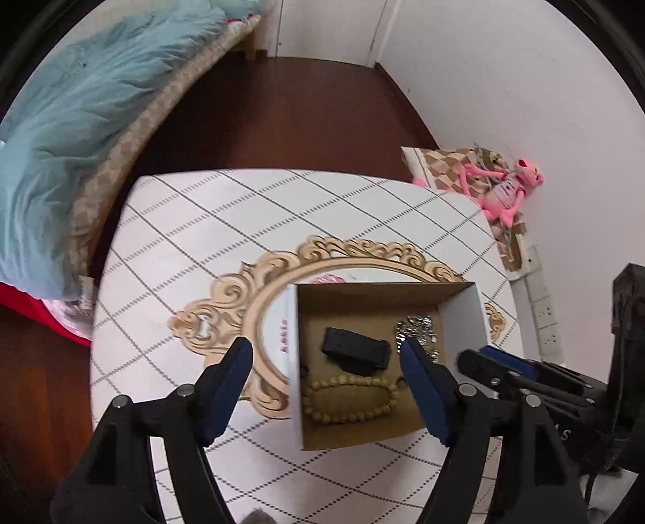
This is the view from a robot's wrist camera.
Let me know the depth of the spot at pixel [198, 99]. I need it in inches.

41.1 inches.

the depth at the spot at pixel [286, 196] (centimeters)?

29.6 centimeters.

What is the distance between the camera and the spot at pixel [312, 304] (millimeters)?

221 millimeters.

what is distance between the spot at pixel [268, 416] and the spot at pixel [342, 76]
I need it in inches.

79.7 inches.

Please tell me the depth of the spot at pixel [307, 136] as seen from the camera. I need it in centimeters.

101.3 centimeters.

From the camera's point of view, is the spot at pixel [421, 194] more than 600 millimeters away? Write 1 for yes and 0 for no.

0

